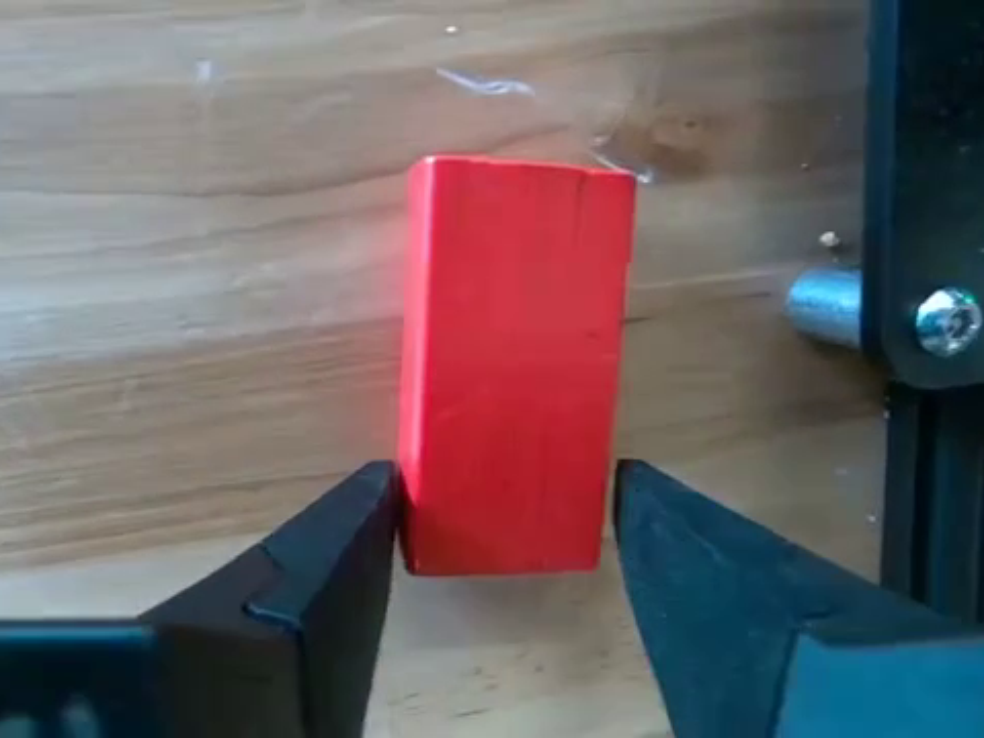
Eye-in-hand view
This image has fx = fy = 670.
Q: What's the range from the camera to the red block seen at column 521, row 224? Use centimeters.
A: 9.1cm
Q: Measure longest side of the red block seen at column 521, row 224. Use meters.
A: 0.059m
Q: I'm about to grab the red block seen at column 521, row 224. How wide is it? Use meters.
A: 0.031m
